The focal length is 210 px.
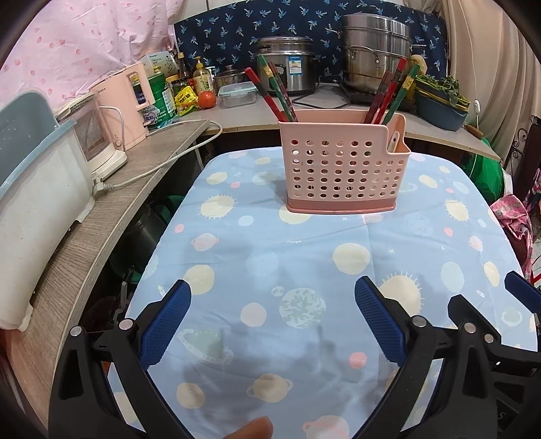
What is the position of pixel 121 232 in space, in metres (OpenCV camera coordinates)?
(-0.234, 0.022, 0.264)

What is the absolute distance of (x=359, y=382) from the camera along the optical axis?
14.7 centimetres

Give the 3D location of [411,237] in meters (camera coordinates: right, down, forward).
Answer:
(0.208, 0.027, 0.257)

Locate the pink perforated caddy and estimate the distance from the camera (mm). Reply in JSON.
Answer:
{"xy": [342, 169], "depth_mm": 259}

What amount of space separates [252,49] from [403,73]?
3.177 ft

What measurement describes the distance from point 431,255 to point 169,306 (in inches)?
12.32

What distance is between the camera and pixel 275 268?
0.852ft

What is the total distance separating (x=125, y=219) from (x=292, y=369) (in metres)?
0.313

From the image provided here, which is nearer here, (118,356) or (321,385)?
(118,356)

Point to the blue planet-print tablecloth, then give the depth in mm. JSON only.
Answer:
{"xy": [271, 257], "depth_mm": 272}

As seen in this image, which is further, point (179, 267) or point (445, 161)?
point (445, 161)

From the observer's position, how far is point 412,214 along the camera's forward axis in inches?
11.28

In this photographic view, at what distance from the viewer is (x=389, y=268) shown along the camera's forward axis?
0.758 ft

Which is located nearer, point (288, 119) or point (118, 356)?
point (118, 356)

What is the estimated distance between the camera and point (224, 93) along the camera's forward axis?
24.90 inches

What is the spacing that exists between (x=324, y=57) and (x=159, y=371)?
1.243 metres

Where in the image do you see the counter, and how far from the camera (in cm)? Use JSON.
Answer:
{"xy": [101, 216], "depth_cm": 27.6}

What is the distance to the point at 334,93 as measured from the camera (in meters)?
0.744

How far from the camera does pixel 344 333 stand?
0.189 meters

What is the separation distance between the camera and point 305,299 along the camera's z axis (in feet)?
0.740
